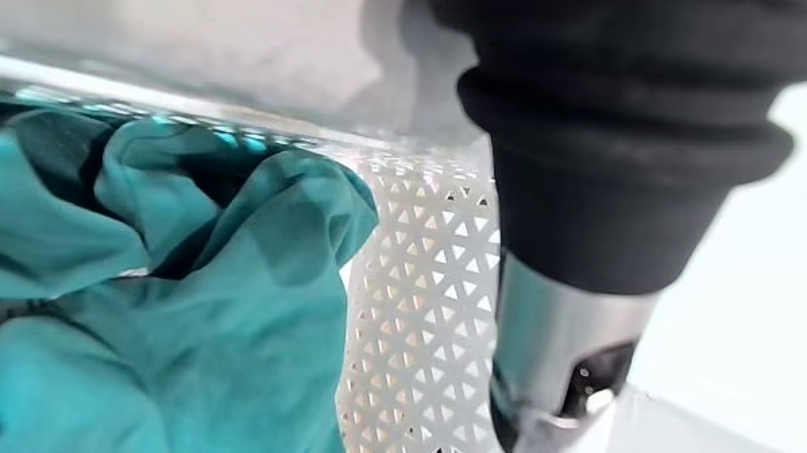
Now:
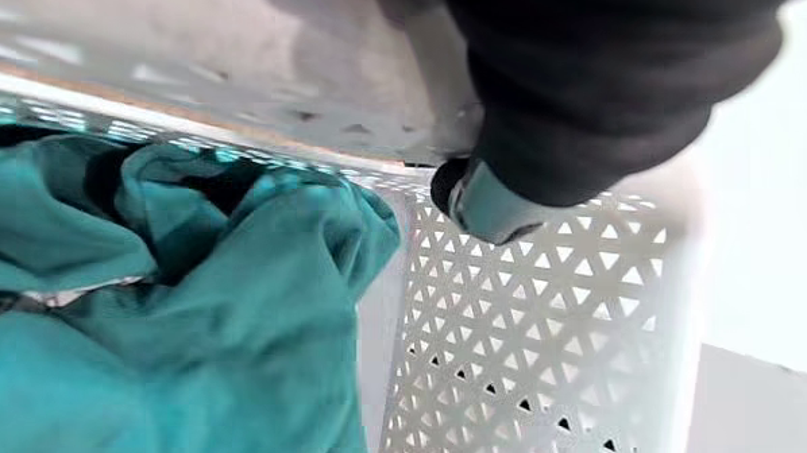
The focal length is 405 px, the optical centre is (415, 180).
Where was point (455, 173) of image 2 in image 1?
moved
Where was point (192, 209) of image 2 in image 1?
moved
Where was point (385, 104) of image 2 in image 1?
moved
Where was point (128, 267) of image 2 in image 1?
moved
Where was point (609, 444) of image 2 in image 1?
out of view
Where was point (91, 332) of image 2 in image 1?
moved
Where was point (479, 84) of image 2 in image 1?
on the gripper
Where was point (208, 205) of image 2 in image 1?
moved
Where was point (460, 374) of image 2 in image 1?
out of view
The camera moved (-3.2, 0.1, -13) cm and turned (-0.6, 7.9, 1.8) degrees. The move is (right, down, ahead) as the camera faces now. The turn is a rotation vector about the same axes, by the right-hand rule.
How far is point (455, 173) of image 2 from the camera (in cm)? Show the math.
Same point in image 1: it moved, so can't triangulate
Estimated depth ≈ 10.2 cm
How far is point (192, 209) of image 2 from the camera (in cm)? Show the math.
Same point in image 1: it moved, so can't triangulate
Estimated depth ≈ 13.6 cm
